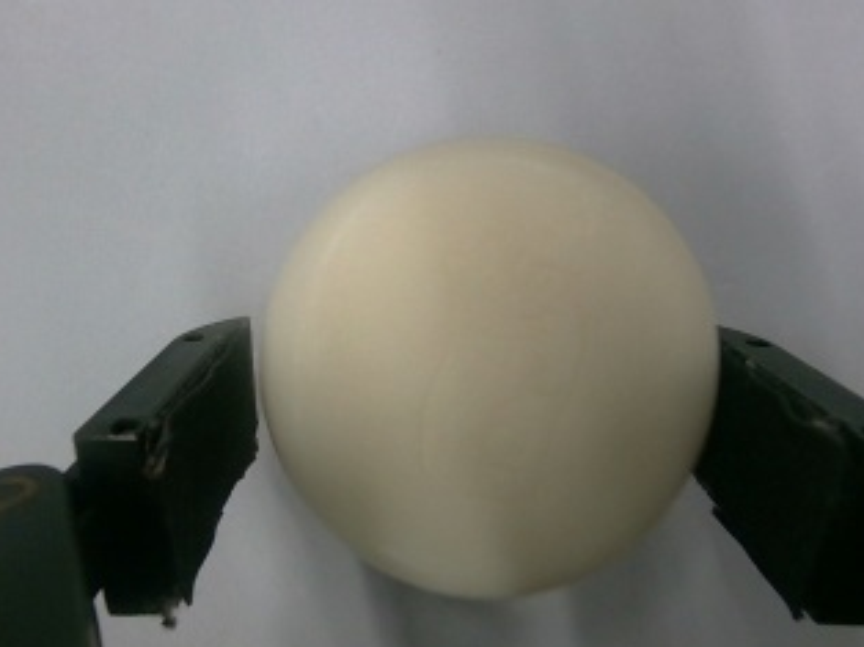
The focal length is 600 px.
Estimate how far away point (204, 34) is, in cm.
11.6
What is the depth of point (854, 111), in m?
0.117
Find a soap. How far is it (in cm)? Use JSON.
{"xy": [488, 362], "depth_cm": 6.8}
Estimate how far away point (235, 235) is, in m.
0.116
